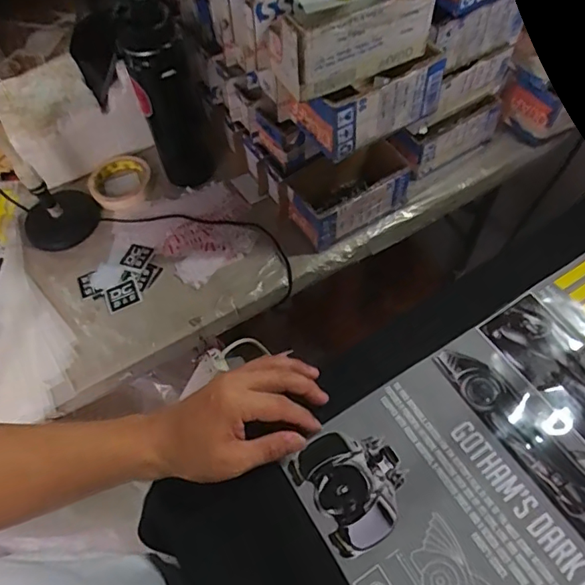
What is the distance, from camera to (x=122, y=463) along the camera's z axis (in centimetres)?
37.6

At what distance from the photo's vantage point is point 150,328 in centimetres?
65.5

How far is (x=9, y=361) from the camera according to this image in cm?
63.7

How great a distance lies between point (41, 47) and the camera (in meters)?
1.173

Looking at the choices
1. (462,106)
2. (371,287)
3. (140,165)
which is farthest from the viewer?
(371,287)

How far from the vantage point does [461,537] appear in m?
0.388

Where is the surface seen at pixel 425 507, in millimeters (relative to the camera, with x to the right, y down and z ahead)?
(106, 171, 400)

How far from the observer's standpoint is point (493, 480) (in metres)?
0.409

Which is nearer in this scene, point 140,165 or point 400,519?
point 400,519

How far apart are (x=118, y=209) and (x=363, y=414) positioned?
1.729 ft

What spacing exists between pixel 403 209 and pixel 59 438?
0.552 m

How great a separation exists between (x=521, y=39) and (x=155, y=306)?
1.992 feet

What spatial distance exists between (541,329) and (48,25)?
1222mm

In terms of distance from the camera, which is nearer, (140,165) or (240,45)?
(240,45)

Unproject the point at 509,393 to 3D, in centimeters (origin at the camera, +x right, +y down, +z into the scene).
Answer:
(19.4, 9.1, 44.7)

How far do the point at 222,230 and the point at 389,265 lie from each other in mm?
772

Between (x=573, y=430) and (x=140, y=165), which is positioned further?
(x=140, y=165)

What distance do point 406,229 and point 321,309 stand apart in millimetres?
740

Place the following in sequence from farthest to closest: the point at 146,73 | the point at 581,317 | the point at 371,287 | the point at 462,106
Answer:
the point at 371,287, the point at 462,106, the point at 146,73, the point at 581,317

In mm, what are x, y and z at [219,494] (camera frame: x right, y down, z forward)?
(-65, 179, 443)

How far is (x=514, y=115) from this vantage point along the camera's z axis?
2.471 feet

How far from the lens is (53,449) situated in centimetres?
36.0

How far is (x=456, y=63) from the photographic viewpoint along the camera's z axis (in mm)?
632
